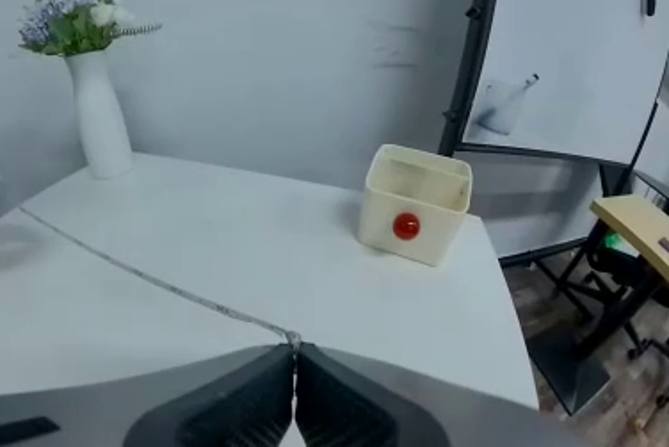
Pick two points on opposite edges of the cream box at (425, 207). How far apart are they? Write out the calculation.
Real span: about 11.6 cm
Edge pixels: (363, 192), (463, 217)
Span in the image = sqrt((463 - 363)^2 + (217 - 192)^2) = 103 px
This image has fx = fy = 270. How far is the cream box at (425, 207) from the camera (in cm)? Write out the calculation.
Depth = focal length * real span / span in the image = 270 * 11.6 / 103 = 30.4 cm
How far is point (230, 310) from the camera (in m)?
0.253
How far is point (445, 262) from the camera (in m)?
0.325
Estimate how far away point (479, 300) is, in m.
0.274
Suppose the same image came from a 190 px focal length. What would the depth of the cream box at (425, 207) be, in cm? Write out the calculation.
Depth = focal length * real span / span in the image = 190 * 11.6 / 103 = 21.4 cm
